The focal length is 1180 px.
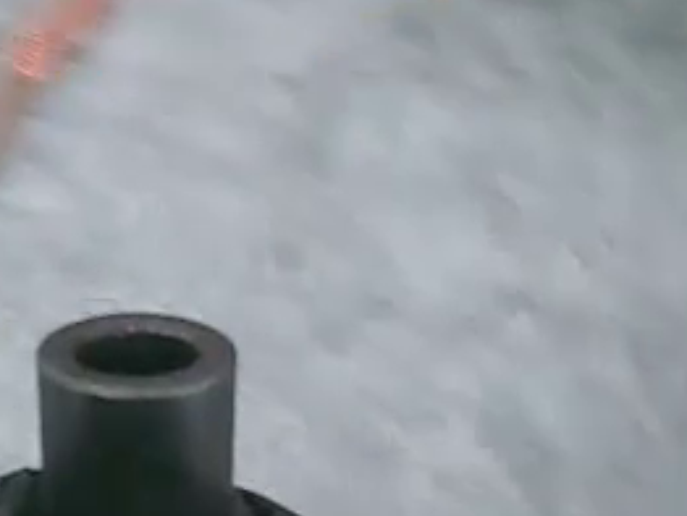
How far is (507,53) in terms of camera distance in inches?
10.60

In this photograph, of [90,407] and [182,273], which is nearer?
[90,407]

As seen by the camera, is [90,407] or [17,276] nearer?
[90,407]

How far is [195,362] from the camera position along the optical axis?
122 mm

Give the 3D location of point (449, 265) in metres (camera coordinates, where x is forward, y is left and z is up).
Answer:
(0.271, -0.024, -0.002)

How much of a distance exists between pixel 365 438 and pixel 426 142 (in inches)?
2.69

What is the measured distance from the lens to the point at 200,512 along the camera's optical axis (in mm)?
117

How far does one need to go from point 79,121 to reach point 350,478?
0.102m

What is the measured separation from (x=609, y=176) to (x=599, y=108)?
1.5 centimetres

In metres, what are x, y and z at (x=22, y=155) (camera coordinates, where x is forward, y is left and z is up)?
(0.265, 0.073, 0.024)

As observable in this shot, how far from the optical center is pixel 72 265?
0.874 feet

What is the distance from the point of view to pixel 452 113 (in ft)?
0.883

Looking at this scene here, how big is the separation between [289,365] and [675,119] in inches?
3.95

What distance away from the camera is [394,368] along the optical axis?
27.1 cm

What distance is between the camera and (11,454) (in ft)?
0.878

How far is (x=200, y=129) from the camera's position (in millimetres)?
267

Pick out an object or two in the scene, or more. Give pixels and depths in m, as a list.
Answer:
- copper-coloured bolt (1, 111): 0.262 m
- black sleeve (135, 454): 0.111 m
